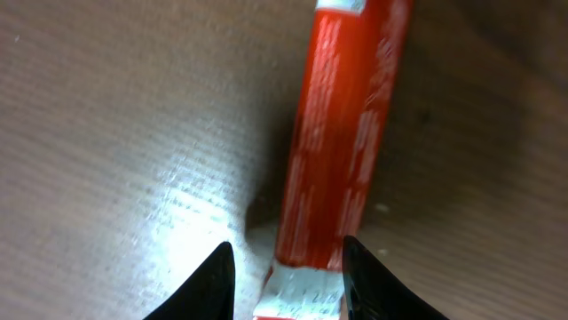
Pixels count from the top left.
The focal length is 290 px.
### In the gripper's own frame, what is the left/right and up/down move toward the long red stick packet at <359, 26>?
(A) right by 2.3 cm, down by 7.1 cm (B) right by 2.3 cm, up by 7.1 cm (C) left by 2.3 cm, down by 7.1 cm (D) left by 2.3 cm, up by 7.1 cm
B

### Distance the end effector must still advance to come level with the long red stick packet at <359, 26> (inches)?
0.8 in

